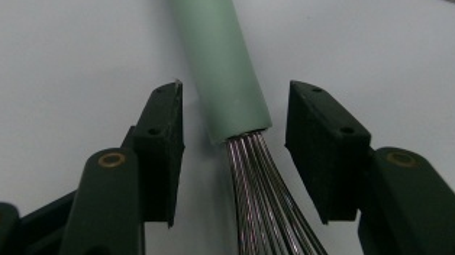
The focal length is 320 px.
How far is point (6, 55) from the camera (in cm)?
13.4
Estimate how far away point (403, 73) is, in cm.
14.0
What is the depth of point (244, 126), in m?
0.09
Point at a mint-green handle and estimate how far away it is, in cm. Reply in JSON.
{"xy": [235, 109], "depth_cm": 9.0}
